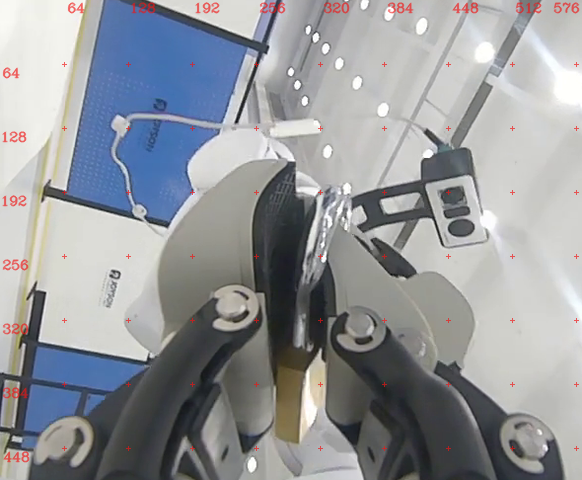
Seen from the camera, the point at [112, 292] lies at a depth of 4.0m.
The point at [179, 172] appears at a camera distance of 3.4m.
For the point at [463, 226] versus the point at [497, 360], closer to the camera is the point at [463, 226].
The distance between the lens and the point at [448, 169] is 0.3m.
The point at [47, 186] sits 3.4m from the camera.
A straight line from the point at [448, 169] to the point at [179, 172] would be 3.2m long.
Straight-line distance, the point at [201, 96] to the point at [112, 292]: 1.9m.
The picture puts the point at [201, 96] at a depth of 3.1m.
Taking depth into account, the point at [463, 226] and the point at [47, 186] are 3.6m apart.
